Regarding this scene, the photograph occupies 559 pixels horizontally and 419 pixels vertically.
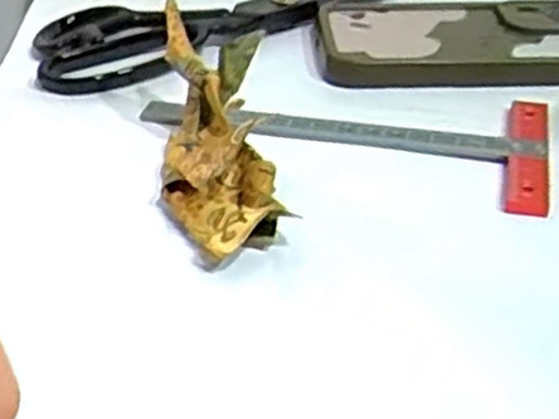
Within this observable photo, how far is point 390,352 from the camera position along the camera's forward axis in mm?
307

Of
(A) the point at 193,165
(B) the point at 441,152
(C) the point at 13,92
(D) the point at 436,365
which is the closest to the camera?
(D) the point at 436,365

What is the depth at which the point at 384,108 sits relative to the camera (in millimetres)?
429

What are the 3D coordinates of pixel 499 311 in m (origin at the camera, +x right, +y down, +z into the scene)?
(0.073, 0.034, 0.311)

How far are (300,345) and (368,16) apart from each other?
22.3 cm

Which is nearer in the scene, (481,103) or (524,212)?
(524,212)

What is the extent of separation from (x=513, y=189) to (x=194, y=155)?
119 mm

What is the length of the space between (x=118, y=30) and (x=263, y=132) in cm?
11.3

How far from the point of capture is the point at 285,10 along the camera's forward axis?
0.48 metres

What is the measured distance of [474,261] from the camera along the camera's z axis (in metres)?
0.33

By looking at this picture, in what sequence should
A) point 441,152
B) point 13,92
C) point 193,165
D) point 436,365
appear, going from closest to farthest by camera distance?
point 436,365
point 193,165
point 441,152
point 13,92

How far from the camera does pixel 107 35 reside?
457mm

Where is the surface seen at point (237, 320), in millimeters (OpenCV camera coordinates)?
(-14, 37, 307)

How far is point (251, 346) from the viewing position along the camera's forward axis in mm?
307

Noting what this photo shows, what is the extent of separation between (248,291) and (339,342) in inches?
1.37

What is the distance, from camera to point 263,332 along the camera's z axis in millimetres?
305

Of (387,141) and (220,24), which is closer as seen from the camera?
(387,141)

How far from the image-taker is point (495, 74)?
0.43 m

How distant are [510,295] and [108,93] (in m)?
0.21

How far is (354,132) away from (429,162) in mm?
35

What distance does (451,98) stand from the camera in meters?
0.43

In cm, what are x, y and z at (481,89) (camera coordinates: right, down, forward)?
(9.3, -5.5, 43.2)

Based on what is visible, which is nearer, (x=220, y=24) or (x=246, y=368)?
(x=246, y=368)
